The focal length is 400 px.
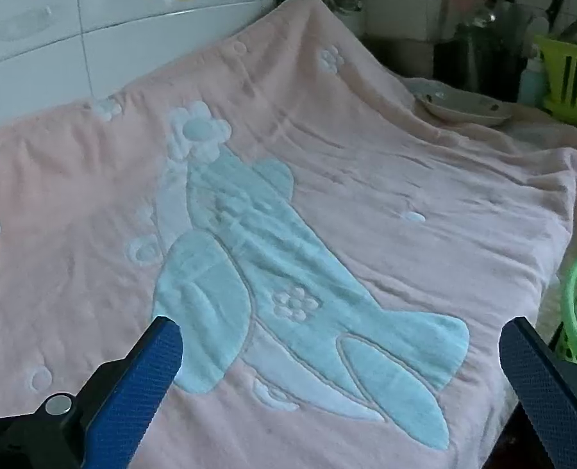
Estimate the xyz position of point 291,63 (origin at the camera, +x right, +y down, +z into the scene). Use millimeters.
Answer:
(0, -278, 603)

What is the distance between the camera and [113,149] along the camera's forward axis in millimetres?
482

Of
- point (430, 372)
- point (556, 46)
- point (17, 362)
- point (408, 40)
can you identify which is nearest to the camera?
point (430, 372)

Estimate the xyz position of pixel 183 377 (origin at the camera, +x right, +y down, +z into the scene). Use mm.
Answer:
(-77, 101, 263)

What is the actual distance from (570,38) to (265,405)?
0.731 meters

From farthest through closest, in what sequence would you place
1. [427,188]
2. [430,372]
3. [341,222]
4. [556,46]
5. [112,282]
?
[556,46]
[427,188]
[341,222]
[112,282]
[430,372]

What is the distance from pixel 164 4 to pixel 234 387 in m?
0.519

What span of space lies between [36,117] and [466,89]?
0.819m

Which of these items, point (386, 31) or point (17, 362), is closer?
point (17, 362)

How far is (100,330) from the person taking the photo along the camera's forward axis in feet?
0.997

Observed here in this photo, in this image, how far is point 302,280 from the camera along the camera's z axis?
33.9 centimetres

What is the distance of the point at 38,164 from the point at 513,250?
54.2 cm

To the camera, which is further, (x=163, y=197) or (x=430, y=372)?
(x=163, y=197)

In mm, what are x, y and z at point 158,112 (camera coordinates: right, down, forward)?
(-187, -167, 517)

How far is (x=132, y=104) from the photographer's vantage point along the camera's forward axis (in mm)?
489

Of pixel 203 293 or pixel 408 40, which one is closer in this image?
pixel 203 293

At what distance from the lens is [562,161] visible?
0.420 m

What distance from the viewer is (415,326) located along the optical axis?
0.283m

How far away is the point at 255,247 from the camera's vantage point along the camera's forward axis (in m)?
0.383

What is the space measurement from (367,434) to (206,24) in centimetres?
59.3

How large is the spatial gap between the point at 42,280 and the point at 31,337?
0.270 ft

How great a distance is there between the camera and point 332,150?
1.810 ft

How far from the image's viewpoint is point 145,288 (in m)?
0.346
